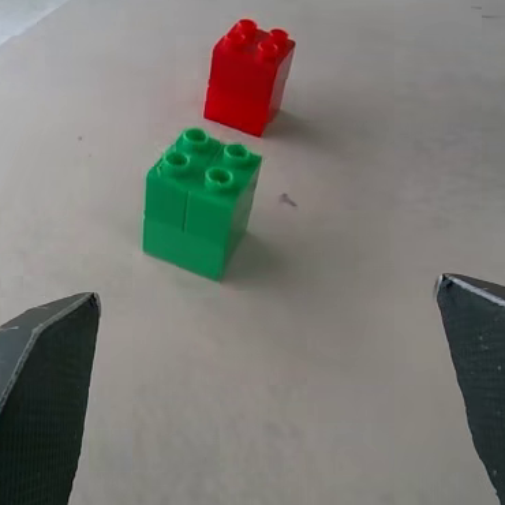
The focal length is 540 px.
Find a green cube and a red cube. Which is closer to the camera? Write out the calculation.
Green cube: at (199, 202), depth ~ 17.6 cm
Red cube: at (250, 74), depth ~ 23.6 cm
Depths: 17.6 < 23.6
Closer: green cube
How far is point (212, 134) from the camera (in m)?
0.253
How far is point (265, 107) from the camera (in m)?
0.243
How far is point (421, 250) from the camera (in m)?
0.219
